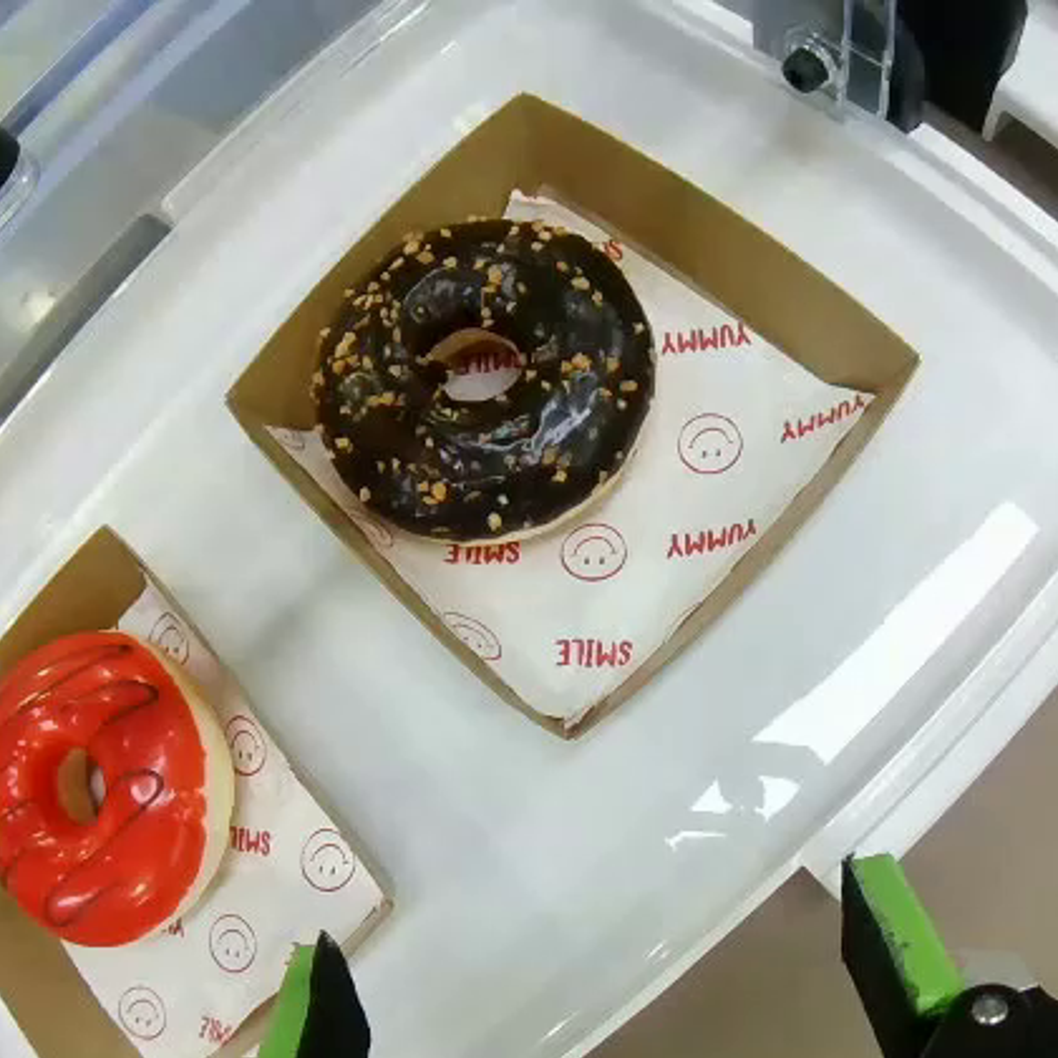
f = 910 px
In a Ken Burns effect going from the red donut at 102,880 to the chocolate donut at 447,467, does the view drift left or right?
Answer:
Right
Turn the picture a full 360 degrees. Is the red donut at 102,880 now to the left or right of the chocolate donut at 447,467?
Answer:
Left
